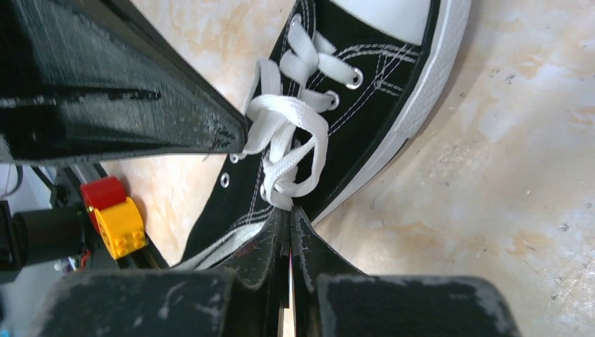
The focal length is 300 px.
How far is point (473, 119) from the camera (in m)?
0.143
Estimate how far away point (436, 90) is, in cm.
13.7
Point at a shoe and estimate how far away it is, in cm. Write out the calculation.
Pixel: (364, 53)
Opposite edges: (248, 104), (388, 159)
Span in the image = √((388 − 248)² + (159 − 104)²) = 150 px
True span ≈ 7.3 cm
Distance = focal length × true span ÷ span in the image = 300 × 7.3 ÷ 150 = 14.6 cm
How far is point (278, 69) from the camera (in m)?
0.149
